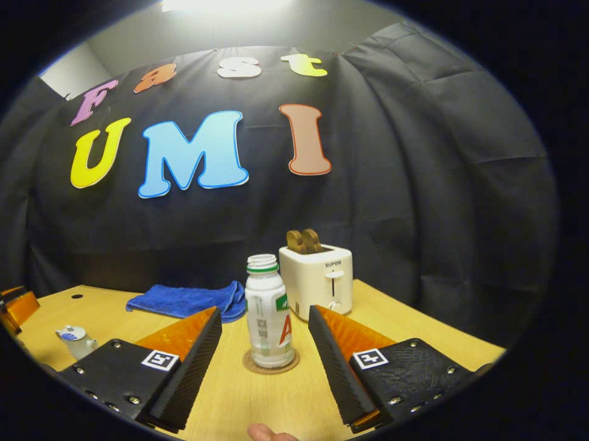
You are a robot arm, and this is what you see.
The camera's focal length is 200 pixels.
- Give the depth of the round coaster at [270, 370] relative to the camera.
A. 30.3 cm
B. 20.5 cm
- B
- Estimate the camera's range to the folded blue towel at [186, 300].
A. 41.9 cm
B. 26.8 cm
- A
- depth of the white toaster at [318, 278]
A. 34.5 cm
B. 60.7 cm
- A
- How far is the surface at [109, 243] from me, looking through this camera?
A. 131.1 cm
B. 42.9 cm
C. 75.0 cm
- B
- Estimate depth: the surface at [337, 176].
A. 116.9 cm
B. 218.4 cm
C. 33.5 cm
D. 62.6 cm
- D
